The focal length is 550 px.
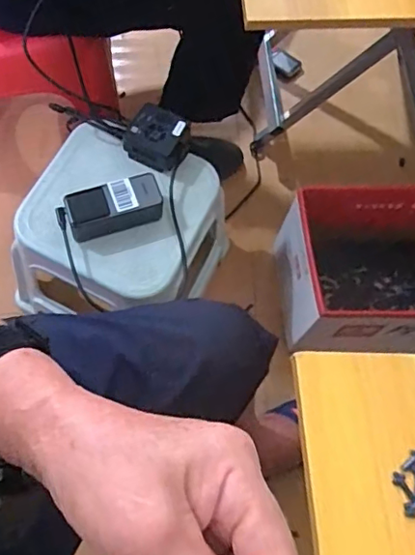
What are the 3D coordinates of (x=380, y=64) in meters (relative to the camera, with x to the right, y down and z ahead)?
(0.361, -0.459, 1.200)

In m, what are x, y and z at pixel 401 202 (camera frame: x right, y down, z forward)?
(0.304, -0.128, 0.947)

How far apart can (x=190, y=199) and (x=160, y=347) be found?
369 mm

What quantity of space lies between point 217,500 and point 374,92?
46.02 inches

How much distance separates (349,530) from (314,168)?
85.8 centimetres

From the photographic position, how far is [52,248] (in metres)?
0.759

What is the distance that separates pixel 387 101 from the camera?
1225 millimetres

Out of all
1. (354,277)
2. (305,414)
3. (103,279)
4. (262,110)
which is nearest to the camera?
(305,414)

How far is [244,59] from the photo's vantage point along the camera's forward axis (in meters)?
0.939

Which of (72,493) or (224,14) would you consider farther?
(224,14)

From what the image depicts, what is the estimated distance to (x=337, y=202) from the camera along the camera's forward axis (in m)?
0.929

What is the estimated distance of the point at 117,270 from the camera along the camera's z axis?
77.1 centimetres

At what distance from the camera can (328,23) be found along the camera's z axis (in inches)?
25.80

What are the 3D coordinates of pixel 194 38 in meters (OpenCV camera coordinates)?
(-0.023, -0.411, 0.910)

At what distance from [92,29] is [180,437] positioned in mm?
810

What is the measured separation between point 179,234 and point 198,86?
33.5 cm

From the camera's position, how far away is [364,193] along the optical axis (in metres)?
0.921

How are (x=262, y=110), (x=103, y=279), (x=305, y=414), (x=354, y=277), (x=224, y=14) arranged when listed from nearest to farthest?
(x=305, y=414) → (x=103, y=279) → (x=224, y=14) → (x=354, y=277) → (x=262, y=110)

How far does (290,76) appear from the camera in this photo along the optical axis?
126.3 cm

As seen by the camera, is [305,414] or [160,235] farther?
[160,235]

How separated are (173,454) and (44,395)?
0.216 ft

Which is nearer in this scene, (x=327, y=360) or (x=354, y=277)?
(x=327, y=360)

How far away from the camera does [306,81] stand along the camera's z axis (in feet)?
4.173
